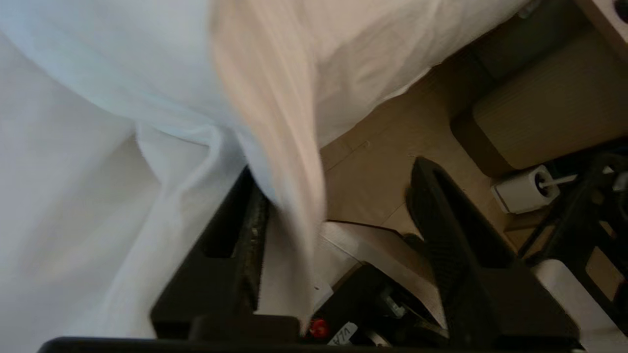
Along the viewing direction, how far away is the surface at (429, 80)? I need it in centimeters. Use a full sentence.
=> The surface at (429, 80) lies at roughly 102.0 centimeters from the camera.
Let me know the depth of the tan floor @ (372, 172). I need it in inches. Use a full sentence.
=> In camera coordinates, the tan floor @ (372, 172) has a depth of 33.7 inches.
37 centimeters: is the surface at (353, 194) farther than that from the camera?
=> yes
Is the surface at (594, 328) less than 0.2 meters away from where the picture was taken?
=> no
